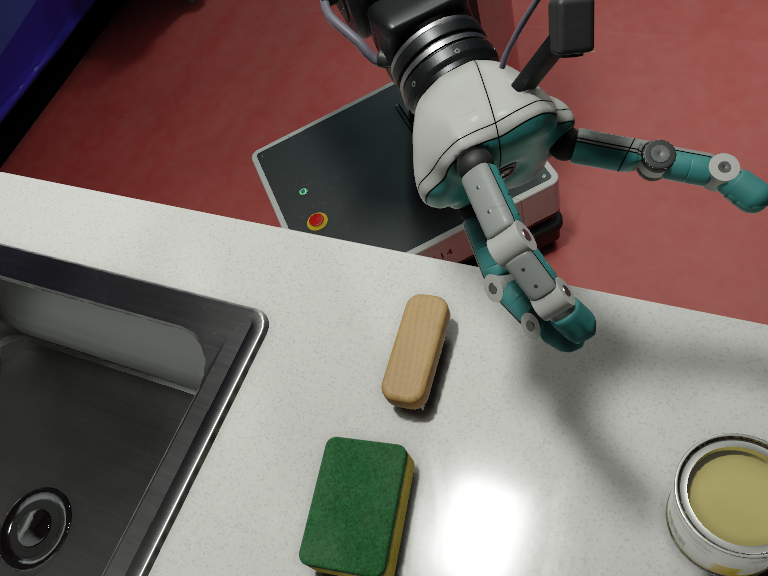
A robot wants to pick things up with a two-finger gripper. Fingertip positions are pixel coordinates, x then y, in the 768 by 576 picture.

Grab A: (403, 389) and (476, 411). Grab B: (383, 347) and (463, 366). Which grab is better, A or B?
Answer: B

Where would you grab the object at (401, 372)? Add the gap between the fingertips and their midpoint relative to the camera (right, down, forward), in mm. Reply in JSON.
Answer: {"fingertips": [[388, 354], [455, 365]], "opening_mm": 58, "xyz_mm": [31, 59, 594]}

